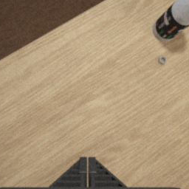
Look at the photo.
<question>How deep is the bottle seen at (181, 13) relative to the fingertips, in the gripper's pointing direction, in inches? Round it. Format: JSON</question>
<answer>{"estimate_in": 10}</answer>
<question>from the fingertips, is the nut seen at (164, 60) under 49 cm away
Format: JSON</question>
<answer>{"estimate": true}</answer>
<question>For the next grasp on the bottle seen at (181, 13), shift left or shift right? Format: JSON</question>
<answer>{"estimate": "right"}</answer>
